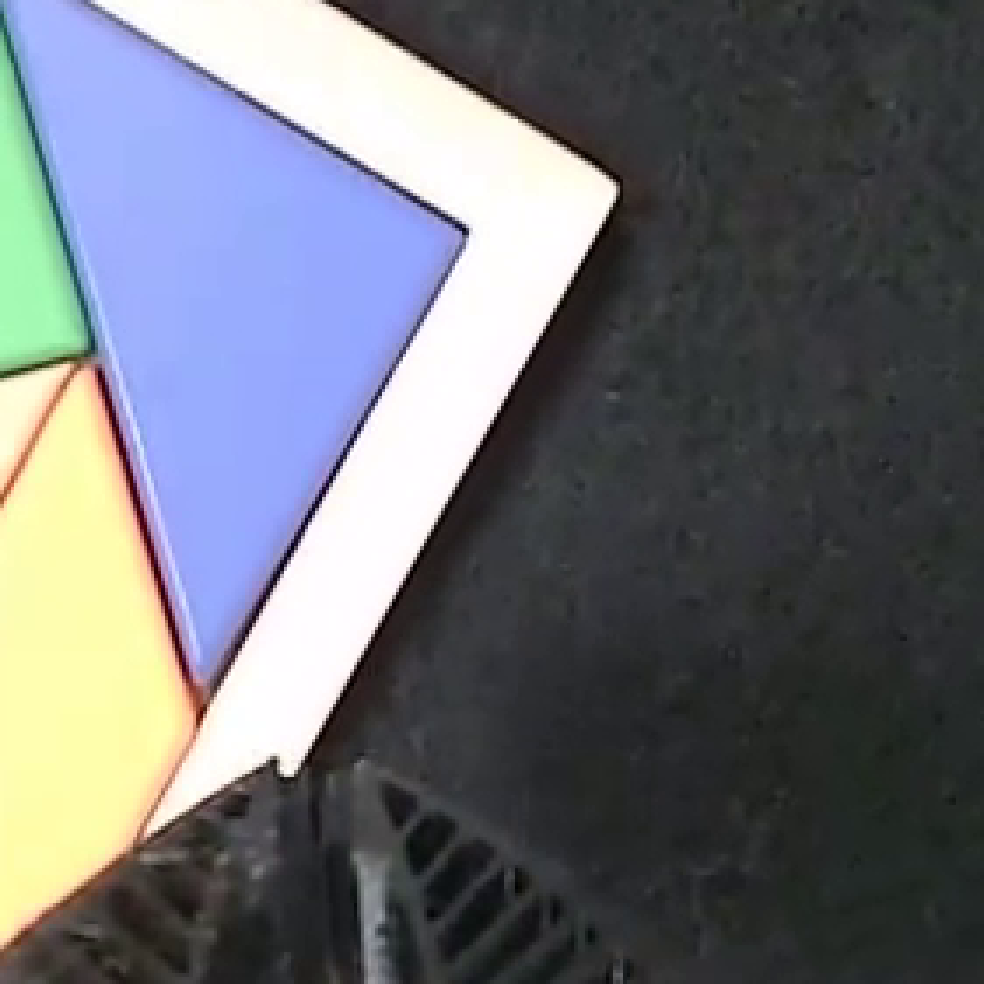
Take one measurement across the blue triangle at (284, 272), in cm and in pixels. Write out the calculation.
Real size ≈ 3.6 cm
Endpoints: (93, 327), (457, 224)
Size in the image = sqrt((457 - 93)^2 + (327 - 224)^2) = 378 px
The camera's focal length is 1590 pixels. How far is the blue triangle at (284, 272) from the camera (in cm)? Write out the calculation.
Distance = focal length * real size / size in the image = 1590 * 3.6 / 378 = 15.1 cm
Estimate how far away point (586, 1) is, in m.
0.15
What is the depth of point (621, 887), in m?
0.16
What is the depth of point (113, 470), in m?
0.15
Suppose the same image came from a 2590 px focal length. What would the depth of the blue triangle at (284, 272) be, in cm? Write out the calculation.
Distance = focal length * real size / size in the image = 2590 * 3.6 / 378 = 24.7 cm
